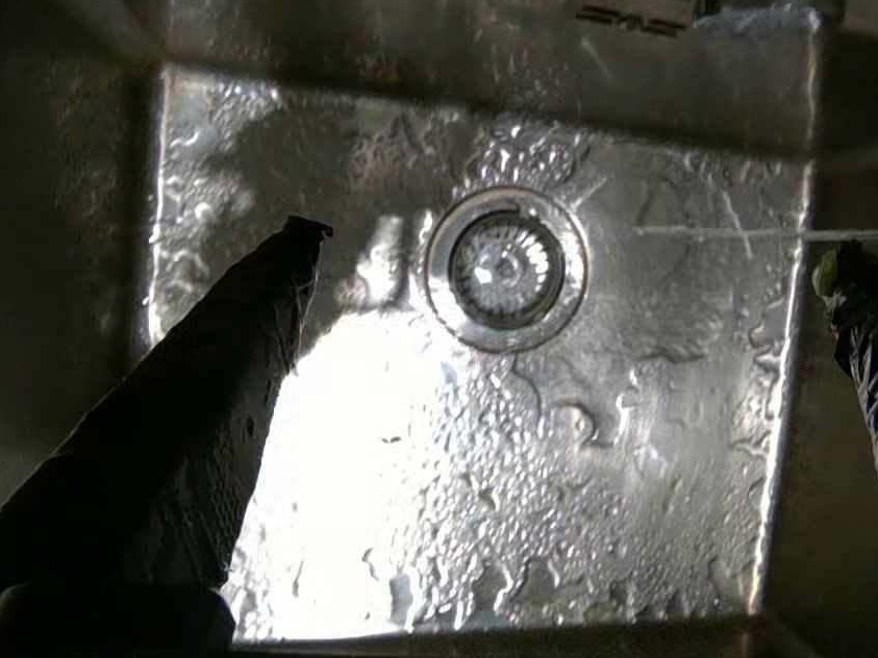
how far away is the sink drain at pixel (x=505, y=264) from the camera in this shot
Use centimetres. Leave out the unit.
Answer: 47.2
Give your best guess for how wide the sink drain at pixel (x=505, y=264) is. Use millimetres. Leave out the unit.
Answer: 112
